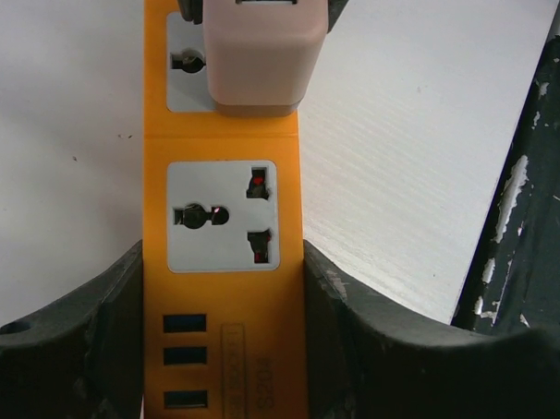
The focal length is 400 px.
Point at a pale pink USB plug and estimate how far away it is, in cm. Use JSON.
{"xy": [261, 42], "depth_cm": 8.1}
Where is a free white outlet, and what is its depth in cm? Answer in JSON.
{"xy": [222, 214], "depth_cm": 11.9}
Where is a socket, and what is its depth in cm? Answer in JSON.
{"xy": [222, 142], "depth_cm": 12.1}
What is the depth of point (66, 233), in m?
0.157
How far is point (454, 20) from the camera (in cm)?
20.5
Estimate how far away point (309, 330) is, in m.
0.119
